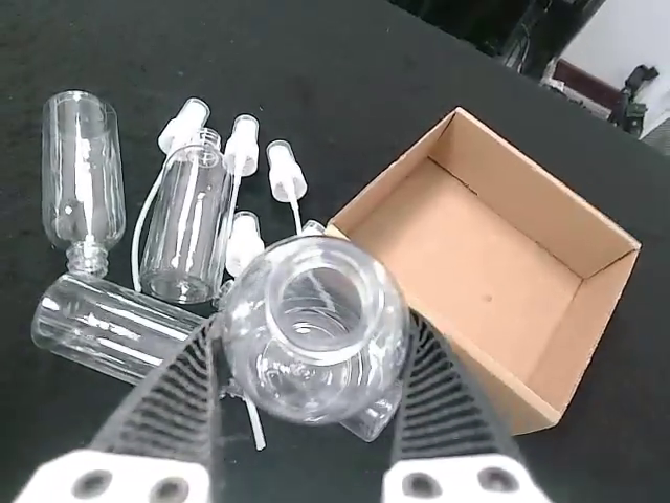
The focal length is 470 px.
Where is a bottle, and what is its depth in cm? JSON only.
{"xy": [82, 180], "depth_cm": 26.3}
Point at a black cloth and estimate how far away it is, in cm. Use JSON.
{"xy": [348, 79], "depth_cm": 37.5}
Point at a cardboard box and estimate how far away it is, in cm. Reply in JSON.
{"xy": [494, 250], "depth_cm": 33.8}
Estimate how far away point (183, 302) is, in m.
0.265
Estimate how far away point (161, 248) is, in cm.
25.6
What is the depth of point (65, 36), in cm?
32.8
